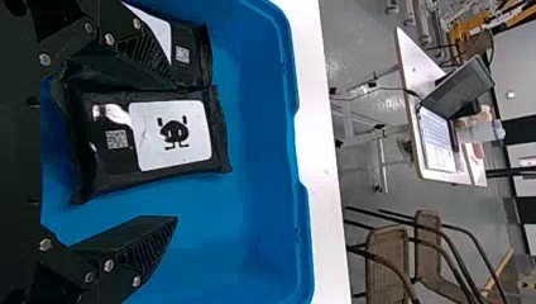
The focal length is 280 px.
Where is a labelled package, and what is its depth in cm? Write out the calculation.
Location: (148, 136)
Edge pixels: (71, 145), (225, 132)
Apparent size = √((225 − 71)² + (145 − 132)²) = 155 px
Real size ≈ 13.1 cm
Distance from the camera = focal length × real size / apparent size = 280 × 13.1 / 155 = 23.7 cm
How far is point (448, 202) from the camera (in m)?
3.400
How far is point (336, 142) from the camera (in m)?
1.280
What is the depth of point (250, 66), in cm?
33.8
